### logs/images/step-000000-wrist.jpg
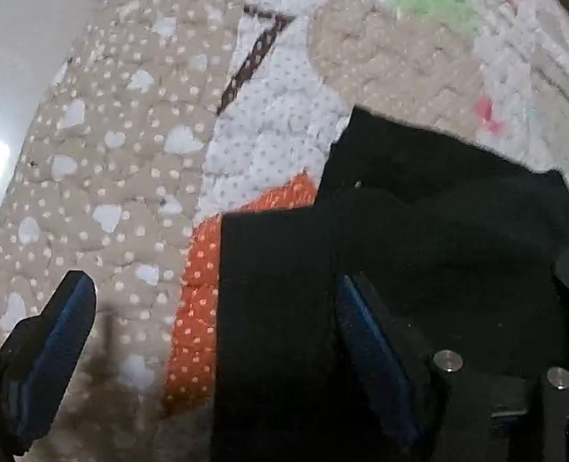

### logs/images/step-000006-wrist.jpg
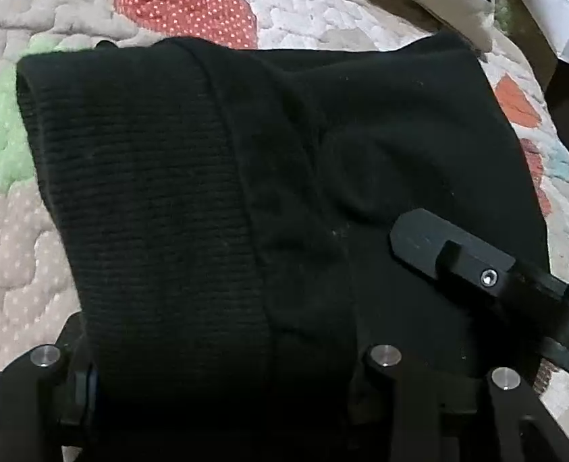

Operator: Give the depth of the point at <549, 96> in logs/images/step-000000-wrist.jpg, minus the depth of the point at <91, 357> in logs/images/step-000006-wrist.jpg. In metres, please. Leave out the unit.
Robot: 0.228
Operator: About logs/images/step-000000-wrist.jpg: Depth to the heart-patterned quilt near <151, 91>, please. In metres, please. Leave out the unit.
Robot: 0.161
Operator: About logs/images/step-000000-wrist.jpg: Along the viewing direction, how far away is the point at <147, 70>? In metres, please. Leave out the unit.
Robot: 0.165
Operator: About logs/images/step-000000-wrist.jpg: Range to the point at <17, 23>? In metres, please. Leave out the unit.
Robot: 0.406
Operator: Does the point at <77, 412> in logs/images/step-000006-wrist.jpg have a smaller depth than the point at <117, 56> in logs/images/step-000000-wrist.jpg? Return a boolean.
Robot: true
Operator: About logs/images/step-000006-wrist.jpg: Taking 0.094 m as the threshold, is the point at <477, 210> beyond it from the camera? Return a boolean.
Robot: true
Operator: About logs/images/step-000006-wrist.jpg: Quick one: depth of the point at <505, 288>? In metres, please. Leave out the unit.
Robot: 0.101
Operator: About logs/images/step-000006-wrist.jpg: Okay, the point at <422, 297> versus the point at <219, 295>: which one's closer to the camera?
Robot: point at <219, 295>
